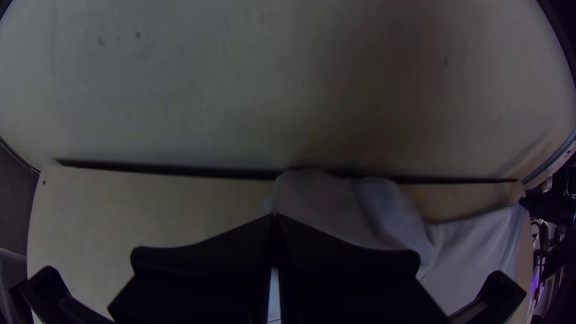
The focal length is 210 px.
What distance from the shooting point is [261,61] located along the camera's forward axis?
0.109 meters

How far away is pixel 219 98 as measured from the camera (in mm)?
133

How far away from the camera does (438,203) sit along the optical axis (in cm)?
21.3

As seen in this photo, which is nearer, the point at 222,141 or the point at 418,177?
the point at 222,141

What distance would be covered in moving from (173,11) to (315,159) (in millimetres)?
173

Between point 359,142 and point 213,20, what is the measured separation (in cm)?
15.3

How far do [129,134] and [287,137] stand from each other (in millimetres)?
149

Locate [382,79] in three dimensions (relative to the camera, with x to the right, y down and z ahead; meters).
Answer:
(0.071, -0.056, 0.116)

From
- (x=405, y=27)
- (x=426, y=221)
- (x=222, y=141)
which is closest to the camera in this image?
(x=405, y=27)

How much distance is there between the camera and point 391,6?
70mm

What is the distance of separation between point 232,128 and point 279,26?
0.299ft

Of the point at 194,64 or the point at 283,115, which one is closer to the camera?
the point at 194,64

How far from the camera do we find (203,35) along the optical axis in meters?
0.091

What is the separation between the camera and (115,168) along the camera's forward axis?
8.39 inches

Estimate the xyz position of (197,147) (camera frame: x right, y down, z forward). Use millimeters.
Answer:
(-72, -16, 184)

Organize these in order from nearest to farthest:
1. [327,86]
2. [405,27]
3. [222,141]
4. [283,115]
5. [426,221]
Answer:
1. [405,27]
2. [327,86]
3. [283,115]
4. [222,141]
5. [426,221]

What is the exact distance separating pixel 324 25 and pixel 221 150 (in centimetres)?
13.9

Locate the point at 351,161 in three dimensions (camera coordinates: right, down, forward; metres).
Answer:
(0.079, -0.003, 0.206)

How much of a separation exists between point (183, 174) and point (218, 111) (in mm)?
89

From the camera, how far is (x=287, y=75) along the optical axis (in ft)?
0.389

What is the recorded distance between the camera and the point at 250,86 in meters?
0.126

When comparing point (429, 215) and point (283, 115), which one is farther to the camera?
point (429, 215)

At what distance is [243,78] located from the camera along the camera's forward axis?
0.120 meters
